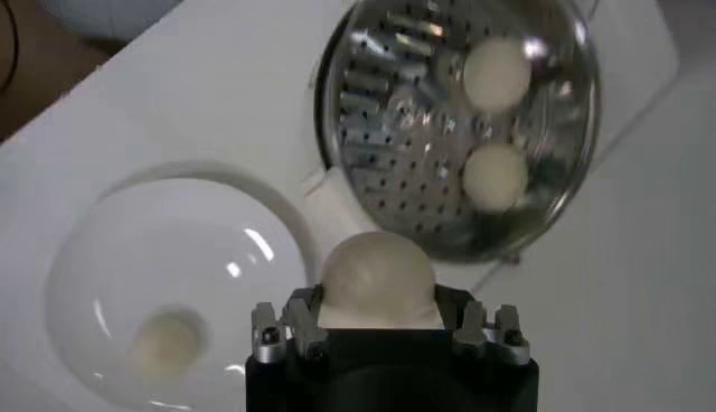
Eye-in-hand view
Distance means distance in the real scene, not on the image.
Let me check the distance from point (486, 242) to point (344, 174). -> 6.8 in
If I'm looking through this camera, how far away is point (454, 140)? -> 16.5 in
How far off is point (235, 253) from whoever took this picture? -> 19.7 in
